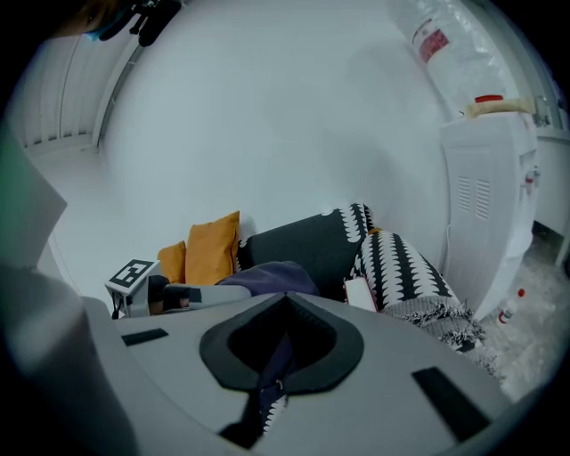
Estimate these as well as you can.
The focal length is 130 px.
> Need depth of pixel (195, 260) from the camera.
53.8 centimeters
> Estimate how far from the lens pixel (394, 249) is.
28.6 centimeters
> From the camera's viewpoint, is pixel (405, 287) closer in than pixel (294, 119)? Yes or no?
Yes
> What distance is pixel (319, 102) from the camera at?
36.9 centimeters
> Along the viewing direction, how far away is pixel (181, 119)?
48.8 centimeters
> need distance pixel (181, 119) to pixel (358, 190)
93.0 centimeters
